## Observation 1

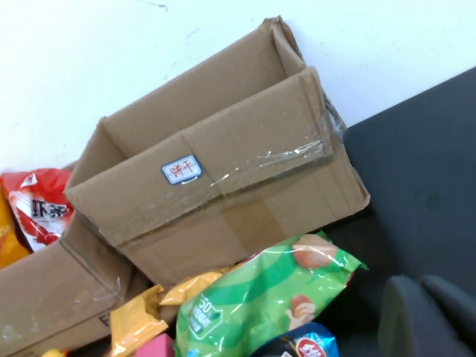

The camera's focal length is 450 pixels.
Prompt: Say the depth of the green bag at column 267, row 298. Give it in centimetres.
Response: 41.2cm

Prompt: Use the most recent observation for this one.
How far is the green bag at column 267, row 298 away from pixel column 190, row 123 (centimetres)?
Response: 30.3cm

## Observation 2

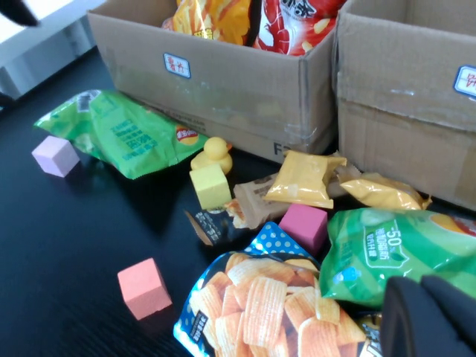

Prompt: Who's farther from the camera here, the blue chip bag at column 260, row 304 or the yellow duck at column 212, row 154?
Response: the yellow duck

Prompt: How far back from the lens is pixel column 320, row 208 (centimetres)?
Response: 49.0cm

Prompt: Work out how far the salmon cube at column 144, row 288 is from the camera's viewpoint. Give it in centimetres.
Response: 41.8cm

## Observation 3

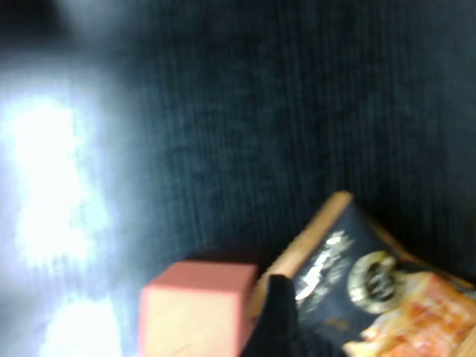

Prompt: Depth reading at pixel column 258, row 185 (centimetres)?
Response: 20.7cm

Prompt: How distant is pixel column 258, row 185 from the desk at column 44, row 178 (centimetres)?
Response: 10.8cm

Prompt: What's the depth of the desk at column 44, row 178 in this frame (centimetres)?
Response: 22.8cm

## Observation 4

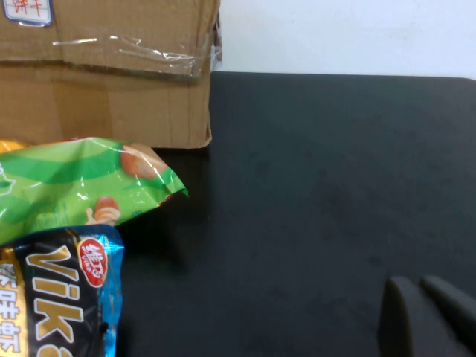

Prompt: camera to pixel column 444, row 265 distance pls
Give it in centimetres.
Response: 41.1cm

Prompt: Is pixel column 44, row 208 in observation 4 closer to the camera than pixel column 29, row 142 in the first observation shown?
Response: yep

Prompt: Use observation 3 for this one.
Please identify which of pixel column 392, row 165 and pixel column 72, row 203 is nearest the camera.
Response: pixel column 392, row 165

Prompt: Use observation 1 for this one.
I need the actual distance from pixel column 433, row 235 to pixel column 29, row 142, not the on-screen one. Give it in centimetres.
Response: 54.6cm

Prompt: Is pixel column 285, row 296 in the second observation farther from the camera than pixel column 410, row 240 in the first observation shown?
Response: nope

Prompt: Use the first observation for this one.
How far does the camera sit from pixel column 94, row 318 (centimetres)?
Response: 55.0cm

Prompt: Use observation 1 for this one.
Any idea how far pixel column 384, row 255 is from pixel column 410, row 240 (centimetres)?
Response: 2.9cm

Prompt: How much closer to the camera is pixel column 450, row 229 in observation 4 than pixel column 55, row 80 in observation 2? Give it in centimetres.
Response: 31.9cm

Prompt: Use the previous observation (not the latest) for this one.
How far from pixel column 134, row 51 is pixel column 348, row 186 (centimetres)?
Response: 11.7cm

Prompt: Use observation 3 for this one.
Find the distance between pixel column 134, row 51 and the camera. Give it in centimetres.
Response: 21.3cm

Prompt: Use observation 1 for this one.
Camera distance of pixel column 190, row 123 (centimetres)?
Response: 62.9cm

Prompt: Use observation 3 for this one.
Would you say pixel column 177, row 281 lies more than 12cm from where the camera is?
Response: yep

